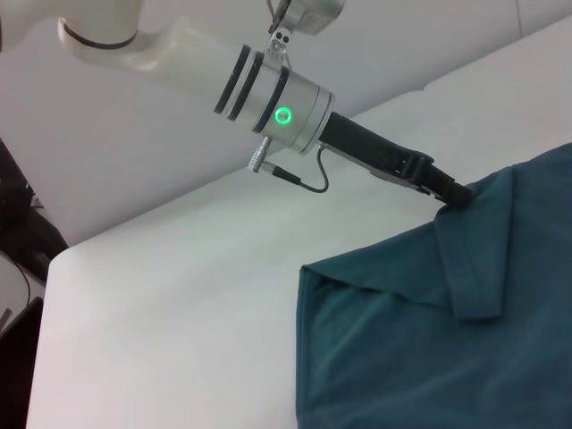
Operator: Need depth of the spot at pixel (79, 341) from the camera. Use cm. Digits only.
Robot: 53.6
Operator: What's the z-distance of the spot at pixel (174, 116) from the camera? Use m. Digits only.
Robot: 0.750
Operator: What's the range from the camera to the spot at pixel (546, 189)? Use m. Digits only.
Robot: 0.478
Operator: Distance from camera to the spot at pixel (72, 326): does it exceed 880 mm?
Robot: No.
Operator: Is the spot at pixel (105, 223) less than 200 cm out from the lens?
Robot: Yes.
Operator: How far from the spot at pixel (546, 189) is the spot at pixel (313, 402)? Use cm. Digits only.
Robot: 28.2
